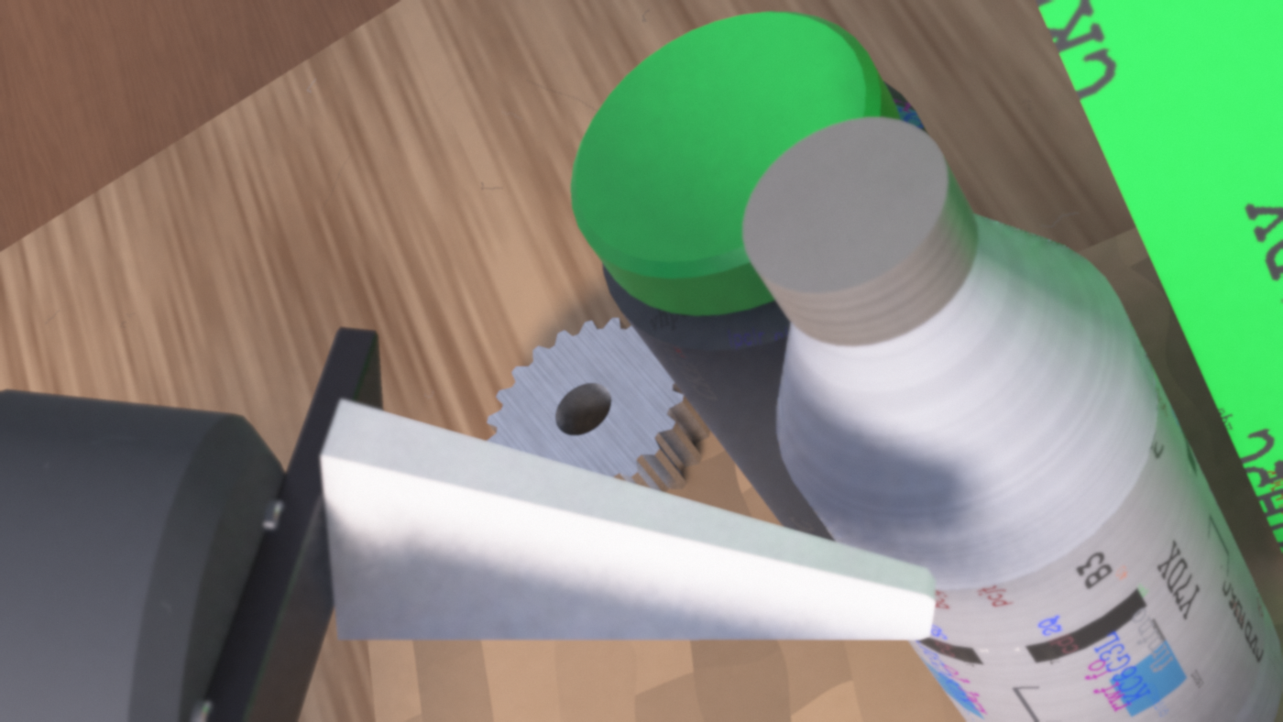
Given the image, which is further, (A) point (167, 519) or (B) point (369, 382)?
(B) point (369, 382)

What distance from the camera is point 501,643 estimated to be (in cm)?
49.1

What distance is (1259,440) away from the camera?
39.3cm

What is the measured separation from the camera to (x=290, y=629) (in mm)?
289

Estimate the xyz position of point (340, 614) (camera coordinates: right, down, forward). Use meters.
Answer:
(-0.041, 0.034, 0.315)

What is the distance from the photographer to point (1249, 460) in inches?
15.63

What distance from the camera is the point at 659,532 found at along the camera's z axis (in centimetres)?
29.8

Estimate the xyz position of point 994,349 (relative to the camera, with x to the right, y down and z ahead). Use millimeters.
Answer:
(49, -2, 324)

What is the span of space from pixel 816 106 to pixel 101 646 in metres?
0.178

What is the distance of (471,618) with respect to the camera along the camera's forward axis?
0.313 m

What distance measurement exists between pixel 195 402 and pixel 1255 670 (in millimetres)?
284

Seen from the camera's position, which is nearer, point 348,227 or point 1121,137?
point 1121,137

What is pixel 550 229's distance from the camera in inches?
21.90

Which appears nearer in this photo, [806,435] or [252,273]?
[806,435]

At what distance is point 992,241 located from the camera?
1.081 feet

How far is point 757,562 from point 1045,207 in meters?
0.217

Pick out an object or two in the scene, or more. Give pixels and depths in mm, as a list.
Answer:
- gear (608, 397): 505 mm

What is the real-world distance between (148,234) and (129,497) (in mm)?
364
